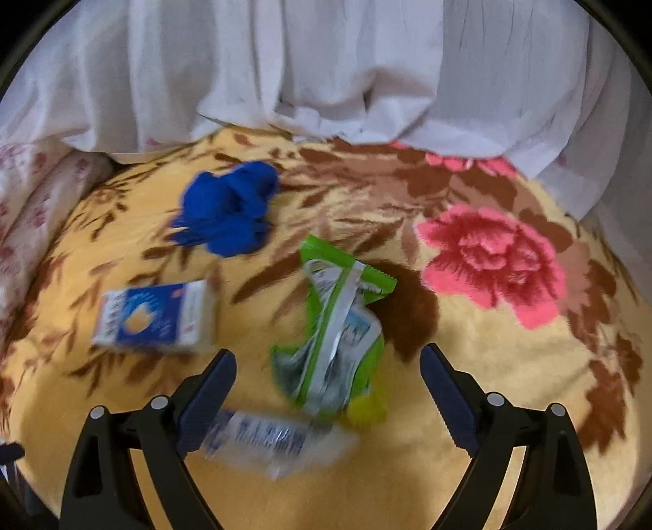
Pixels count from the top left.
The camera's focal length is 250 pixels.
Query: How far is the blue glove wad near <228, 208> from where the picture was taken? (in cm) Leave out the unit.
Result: 19.6
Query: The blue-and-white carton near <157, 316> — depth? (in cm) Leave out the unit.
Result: 15.6
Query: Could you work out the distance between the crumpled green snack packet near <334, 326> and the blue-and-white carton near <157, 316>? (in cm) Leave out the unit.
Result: 13.4
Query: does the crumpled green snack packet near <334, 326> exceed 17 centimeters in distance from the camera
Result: nope
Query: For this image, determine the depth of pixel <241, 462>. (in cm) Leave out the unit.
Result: 10.7
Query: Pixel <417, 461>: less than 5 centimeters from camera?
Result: nope
